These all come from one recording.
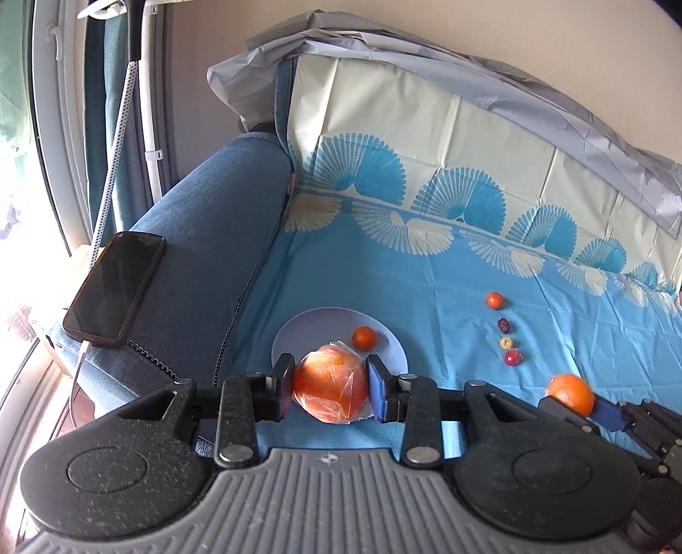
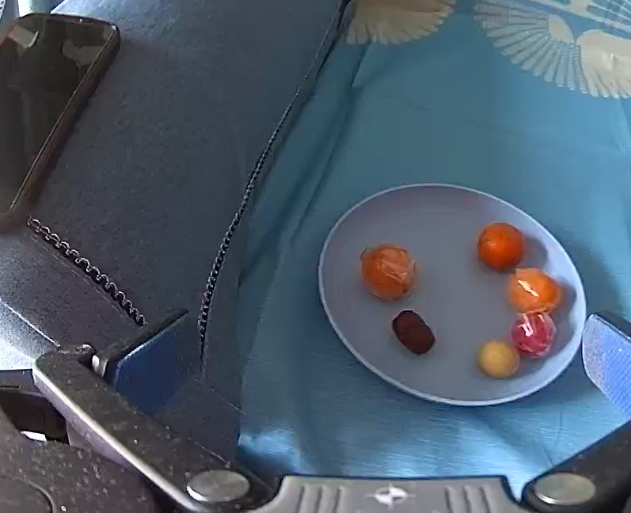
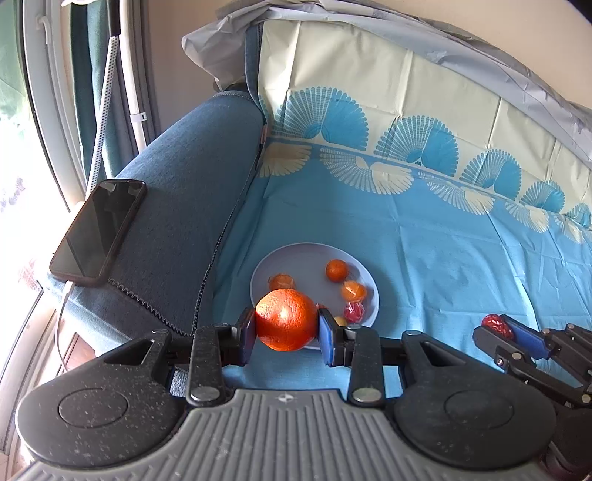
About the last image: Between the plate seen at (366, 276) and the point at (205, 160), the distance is 32.2 cm.
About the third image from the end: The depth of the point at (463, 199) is 74.8 cm.
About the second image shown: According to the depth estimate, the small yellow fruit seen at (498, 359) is 36.9 cm from the camera.
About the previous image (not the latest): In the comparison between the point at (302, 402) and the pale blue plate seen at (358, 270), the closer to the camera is the point at (302, 402).
